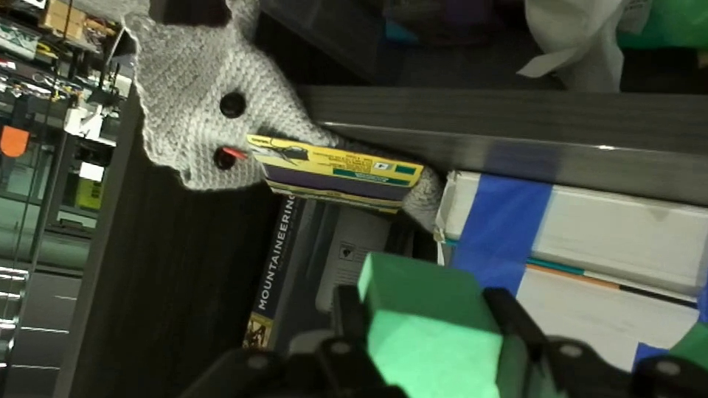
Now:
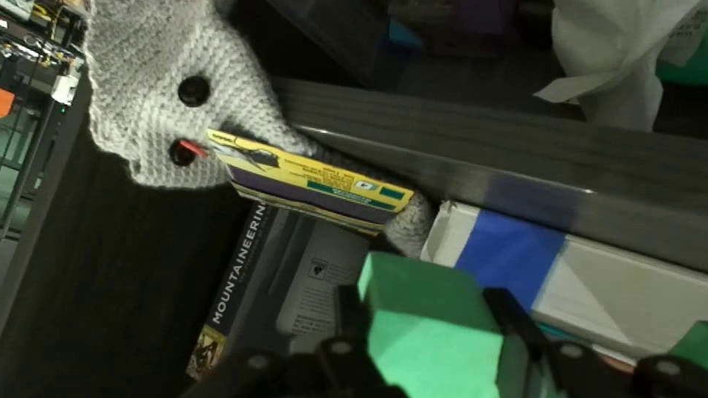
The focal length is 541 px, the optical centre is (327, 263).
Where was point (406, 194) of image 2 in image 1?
[417, 168]
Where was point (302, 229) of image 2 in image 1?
[329, 216]
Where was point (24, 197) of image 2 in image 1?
[48, 230]
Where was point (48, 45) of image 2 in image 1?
[56, 80]
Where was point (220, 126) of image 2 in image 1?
[257, 131]
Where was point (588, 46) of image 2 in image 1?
[559, 25]
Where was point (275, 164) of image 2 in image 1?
[305, 158]
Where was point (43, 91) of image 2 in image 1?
[55, 125]
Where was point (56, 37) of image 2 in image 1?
[62, 72]
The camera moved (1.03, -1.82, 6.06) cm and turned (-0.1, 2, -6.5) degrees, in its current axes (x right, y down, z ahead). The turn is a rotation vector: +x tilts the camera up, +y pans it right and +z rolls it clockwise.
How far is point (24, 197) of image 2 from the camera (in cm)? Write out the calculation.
Match in image 1: (48, 230)
Lens distortion: small
Corrected for the turn = (48, 230) rotated by (0.1, -2, 6.5) degrees = (29, 195)
Parallax in x = 29 - 24 = 5 px, too small to triangulate
Estimated depth: about 463.2 cm
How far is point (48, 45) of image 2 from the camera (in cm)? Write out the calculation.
Match in image 1: (56, 80)
Lens distortion: small
Corrected for the turn = (56, 80) rotated by (0.1, -2, 6.5) degrees = (55, 45)
Parallax in x = 55 - 48 = 7 px, too small to triangulate
Estimated depth: about 421.0 cm
